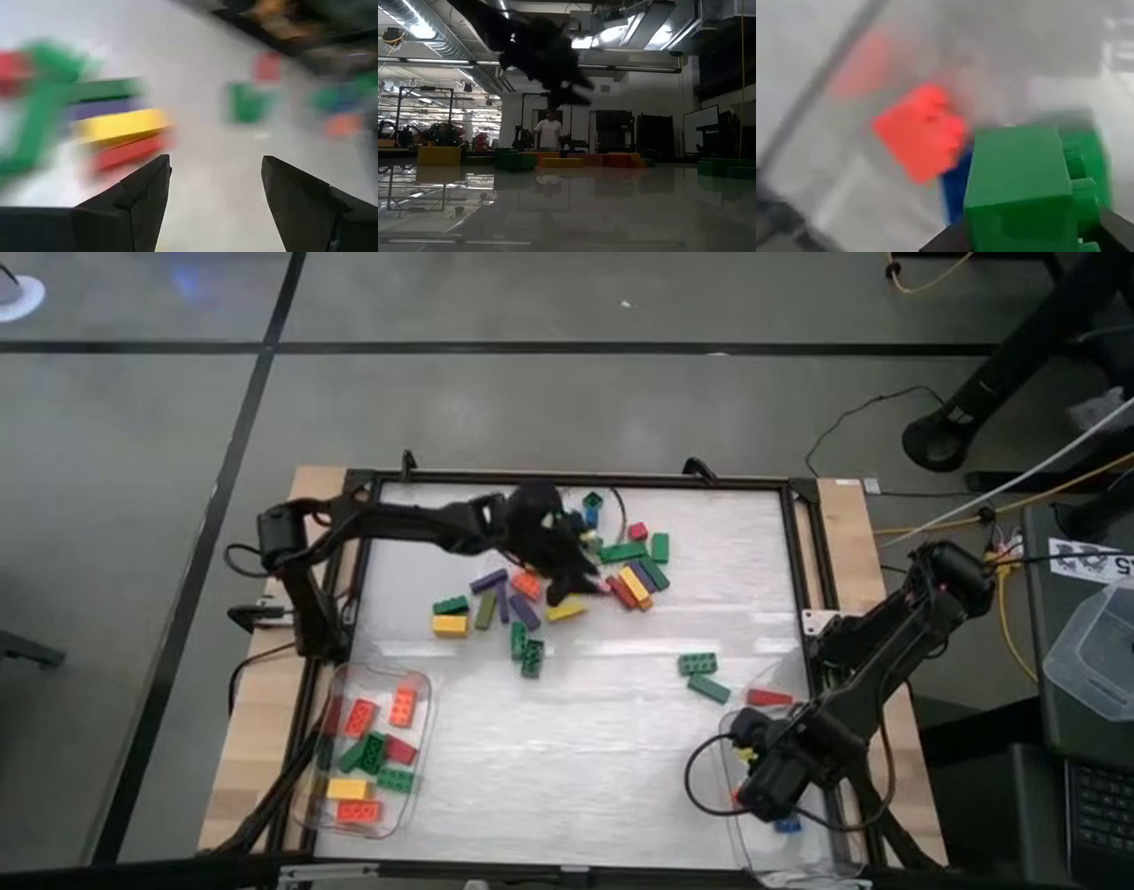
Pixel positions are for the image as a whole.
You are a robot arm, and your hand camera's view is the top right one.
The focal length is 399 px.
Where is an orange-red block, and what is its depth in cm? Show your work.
Position in the image: (919, 131)
Endpoints: (900, 98), (952, 166)
Apparent size = sqrt((952 - 900)^2 + (166 - 98)^2) = 86 px
Real size ≈ 3.4 cm
Distance from the camera = focal length * real size / apparent size = 399 * 3.4 / 86 = 15.8 cm
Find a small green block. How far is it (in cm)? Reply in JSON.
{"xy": [1034, 222], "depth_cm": 7.6}
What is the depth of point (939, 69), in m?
0.178
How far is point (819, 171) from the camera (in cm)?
20.6
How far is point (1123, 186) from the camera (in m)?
0.197
